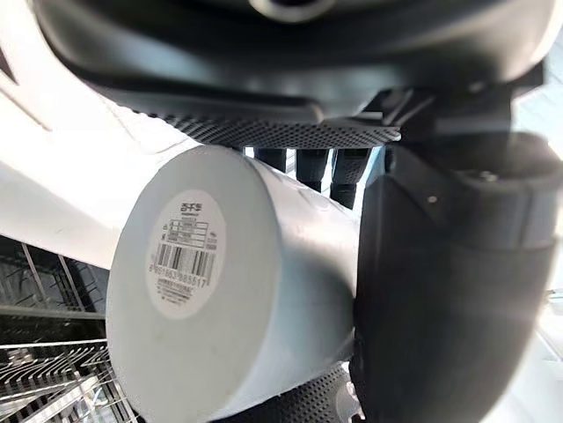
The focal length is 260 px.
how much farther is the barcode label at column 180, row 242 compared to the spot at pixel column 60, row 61 0.020m
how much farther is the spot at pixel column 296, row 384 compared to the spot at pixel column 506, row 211 0.023m
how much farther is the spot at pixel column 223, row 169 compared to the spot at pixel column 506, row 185 0.024m
